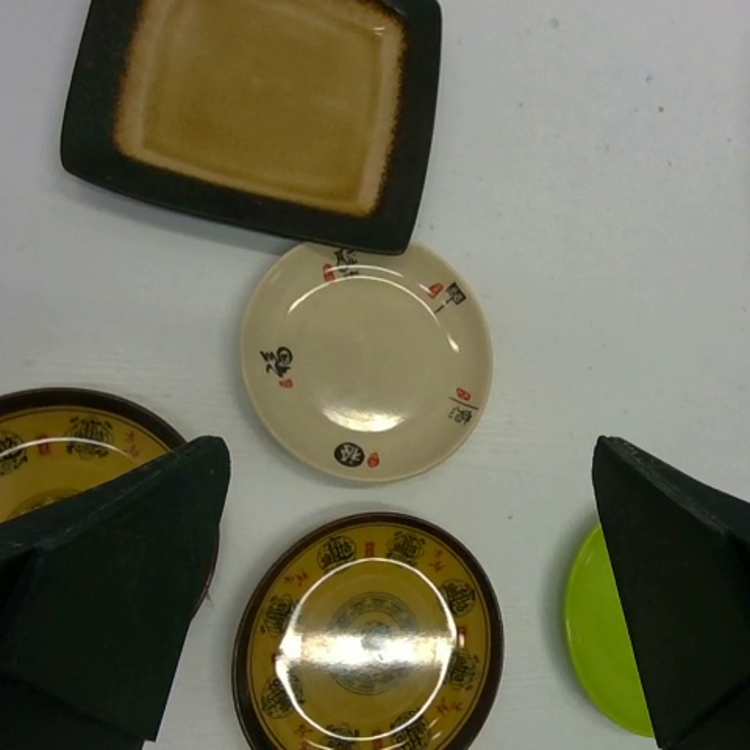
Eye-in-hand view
Q: If this photo were printed as a transparency, would the lime green plate near (x=603, y=633) appear on the left or right when viewed face-up? Format: JSON
A: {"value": "right"}
Q: Pulling the amber square plate near (x=258, y=110) toward the side edge of the photo it's closest to: left or right? Format: JSON
A: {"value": "left"}
Q: Which side edge of the frame is the lime green plate near (x=603, y=633) closest to: right or left? Format: JSON
A: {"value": "right"}
